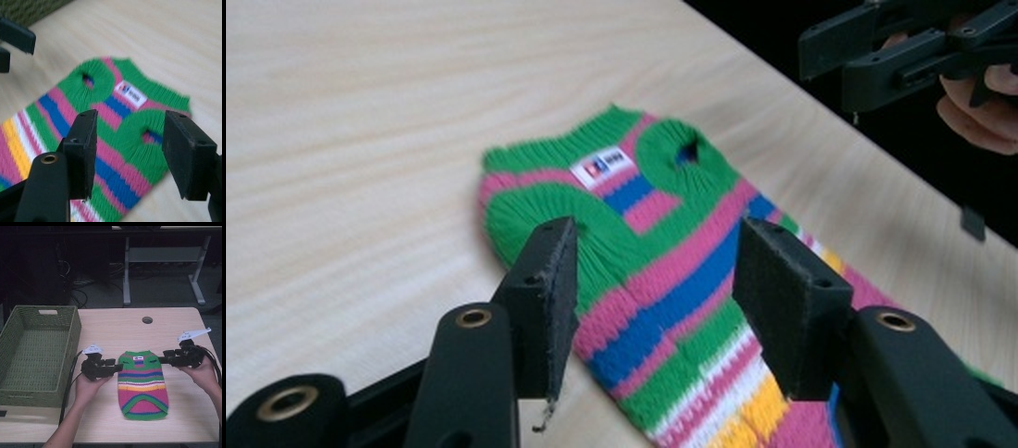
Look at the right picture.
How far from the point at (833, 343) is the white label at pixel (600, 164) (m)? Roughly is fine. 0.16 metres
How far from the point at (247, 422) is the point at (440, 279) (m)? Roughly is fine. 0.11 metres
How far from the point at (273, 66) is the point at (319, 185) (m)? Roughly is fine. 0.08 metres
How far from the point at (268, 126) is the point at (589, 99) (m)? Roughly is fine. 0.16 metres
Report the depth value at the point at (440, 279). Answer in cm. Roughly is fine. 15 centimetres
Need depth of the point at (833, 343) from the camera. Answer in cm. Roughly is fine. 7 centimetres
